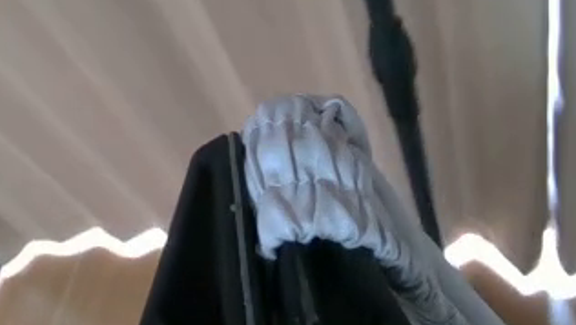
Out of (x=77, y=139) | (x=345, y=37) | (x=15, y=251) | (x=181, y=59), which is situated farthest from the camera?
(x=15, y=251)

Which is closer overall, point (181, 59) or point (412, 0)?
point (412, 0)

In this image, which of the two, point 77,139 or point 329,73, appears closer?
point 329,73

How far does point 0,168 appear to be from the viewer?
4.408ft

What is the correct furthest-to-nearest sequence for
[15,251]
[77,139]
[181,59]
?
[15,251] → [77,139] → [181,59]

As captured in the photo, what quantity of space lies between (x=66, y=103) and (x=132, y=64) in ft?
0.648

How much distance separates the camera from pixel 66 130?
3.761 feet

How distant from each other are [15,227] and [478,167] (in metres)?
1.213

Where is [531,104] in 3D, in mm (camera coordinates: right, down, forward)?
(324, -78, 872)

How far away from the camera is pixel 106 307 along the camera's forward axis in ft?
4.870

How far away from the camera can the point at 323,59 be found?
877 millimetres

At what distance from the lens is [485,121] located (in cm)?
94.6

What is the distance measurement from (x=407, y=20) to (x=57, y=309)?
46.85 inches

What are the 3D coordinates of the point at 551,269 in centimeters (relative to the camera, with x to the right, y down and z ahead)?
(48.0, 19.7, 118.7)

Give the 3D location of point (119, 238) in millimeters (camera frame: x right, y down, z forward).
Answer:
(-435, 192, 1510)

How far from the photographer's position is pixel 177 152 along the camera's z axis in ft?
3.743

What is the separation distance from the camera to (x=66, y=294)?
1.548 meters

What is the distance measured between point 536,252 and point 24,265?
1311 mm

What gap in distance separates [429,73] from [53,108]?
666 mm

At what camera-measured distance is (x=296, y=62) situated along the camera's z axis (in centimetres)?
90.5

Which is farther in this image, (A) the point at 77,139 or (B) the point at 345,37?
(A) the point at 77,139

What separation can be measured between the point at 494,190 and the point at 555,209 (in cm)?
9.4

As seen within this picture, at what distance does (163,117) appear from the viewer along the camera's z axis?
41.65 inches
